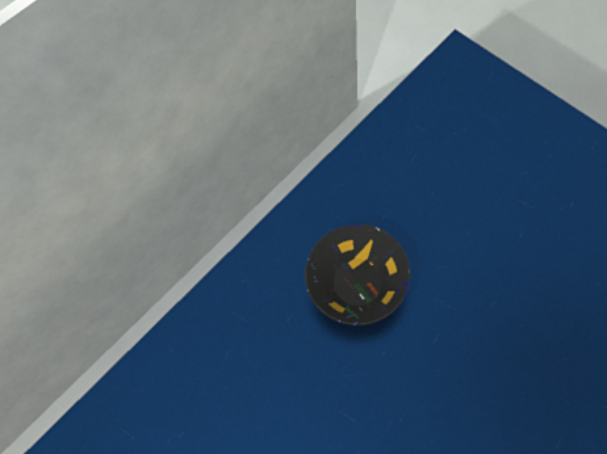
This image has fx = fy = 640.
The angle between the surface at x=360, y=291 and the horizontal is 0°.
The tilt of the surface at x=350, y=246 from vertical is 41°.
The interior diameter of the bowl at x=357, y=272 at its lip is 0.17 meters.
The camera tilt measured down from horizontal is 67°.
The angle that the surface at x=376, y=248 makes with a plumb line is 41°.
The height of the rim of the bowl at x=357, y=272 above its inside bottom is 0.05 meters.
